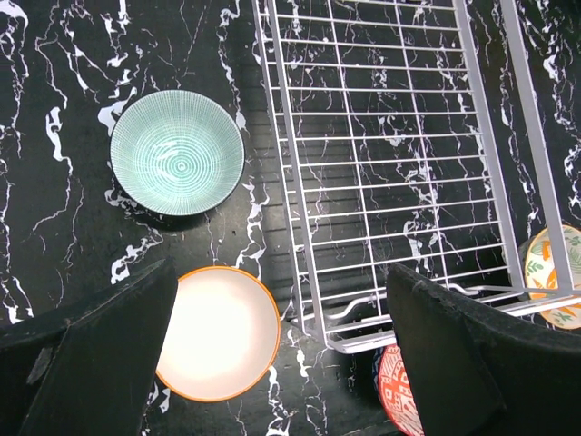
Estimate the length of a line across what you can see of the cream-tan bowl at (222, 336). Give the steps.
Real span ≈ 11.1 cm
Edge pixels: (206, 401), (239, 270)
Span in the image = √((239 − 206)² + (401 − 270)²) = 135 px
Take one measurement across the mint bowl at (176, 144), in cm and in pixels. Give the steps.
Real span ≈ 11.1 cm
Edge pixels: (111, 153), (243, 153)
Span in the image = 243 − 111 = 132 px
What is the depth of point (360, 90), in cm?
42.7
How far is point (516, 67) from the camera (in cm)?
36.7
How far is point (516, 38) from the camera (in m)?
0.361
